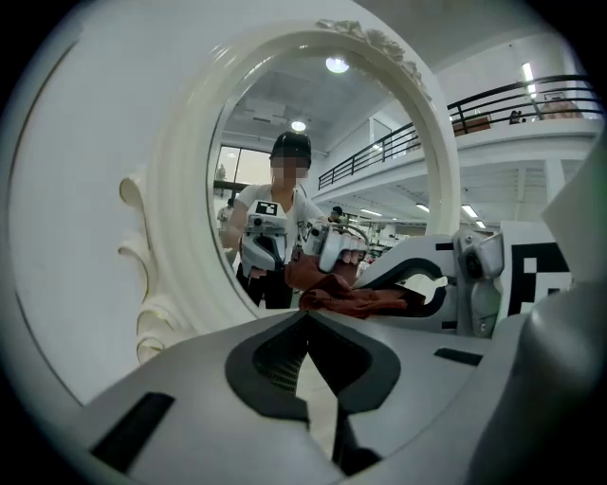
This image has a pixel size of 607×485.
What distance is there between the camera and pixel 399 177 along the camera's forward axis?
2426 millimetres

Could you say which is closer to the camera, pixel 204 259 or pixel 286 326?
pixel 286 326

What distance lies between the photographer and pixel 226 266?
143mm

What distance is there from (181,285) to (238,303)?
0.06m

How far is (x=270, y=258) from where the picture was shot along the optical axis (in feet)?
0.77

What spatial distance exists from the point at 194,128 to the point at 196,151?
0.071 ft

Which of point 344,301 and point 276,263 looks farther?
point 276,263

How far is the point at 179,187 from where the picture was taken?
0.306 feet

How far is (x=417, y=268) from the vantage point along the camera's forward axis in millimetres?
110

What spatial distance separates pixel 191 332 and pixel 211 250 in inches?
3.61

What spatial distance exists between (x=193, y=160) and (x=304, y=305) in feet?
0.56

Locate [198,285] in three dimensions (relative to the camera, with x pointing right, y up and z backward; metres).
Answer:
(-0.096, -0.041, -0.109)

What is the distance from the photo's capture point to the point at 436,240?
3.94 inches

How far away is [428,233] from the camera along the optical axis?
0.29 meters

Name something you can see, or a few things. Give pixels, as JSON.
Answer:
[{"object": "vanity mirror", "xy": [285, 124]}]

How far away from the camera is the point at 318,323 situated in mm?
91

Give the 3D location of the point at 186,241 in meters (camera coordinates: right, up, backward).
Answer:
(-0.101, 0.000, -0.102)

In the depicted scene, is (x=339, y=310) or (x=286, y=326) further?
(x=339, y=310)
